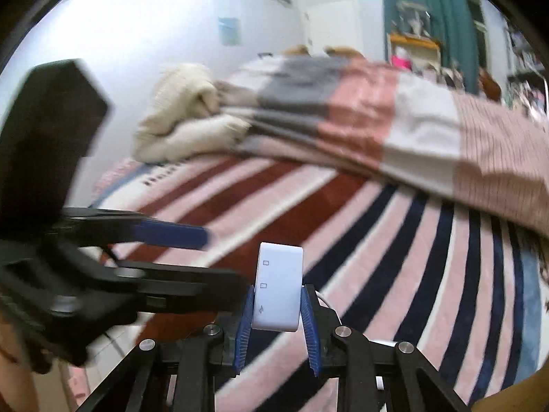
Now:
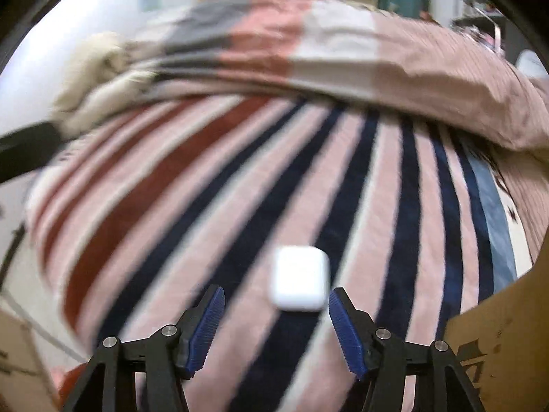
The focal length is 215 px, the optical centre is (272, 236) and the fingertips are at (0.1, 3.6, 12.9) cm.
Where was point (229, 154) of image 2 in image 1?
[329, 240]
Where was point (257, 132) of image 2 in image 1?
[355, 221]
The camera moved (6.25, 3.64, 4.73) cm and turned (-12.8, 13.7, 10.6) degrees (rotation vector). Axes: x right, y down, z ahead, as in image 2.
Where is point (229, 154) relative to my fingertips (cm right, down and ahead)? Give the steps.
Match in image 1: (329, 240)
Lens distortion: too large to triangulate
Depth: about 26.0 cm
Right of the camera: about -5.7 cm
Down from the camera: about -10.6 cm
Offset = (right, down, depth) - fingertips = (-5.7, -10.6, 26.0) - (0.1, 3.6, 12.9) = (-5.8, -14.2, 13.1) cm
If I closed now, would that point be between the fingertips? no
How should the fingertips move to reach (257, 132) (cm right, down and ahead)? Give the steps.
Match in image 1: (355, 221)
Lens distortion: too large to triangulate
Depth: about 28.8 cm
Right of the camera: about -2.2 cm
Down from the camera: about -15.2 cm
Offset = (right, down, depth) - fingertips = (-2.2, -15.2, 28.8) - (0.1, 3.6, 12.9) = (-2.3, -18.8, 15.9) cm
If I closed now, would that point be between the fingertips? no
